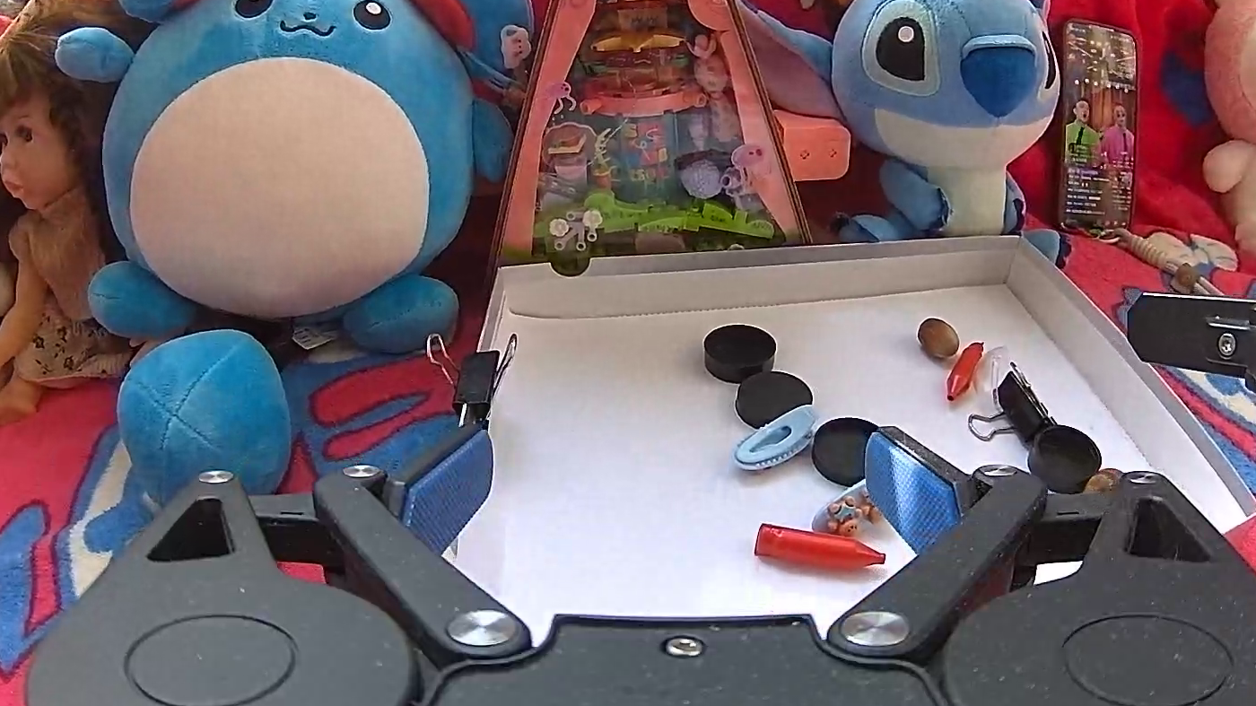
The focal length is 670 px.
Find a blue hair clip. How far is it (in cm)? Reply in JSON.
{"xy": [774, 439], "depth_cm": 25.9}
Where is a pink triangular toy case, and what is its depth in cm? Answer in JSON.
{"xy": [650, 84], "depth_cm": 31.8}
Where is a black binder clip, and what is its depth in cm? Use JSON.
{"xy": [1015, 407], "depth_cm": 27.0}
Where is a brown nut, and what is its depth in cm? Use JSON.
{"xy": [939, 336], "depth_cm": 31.0}
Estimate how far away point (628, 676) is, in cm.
5.3
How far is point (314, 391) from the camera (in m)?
0.286
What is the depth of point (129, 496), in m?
0.208
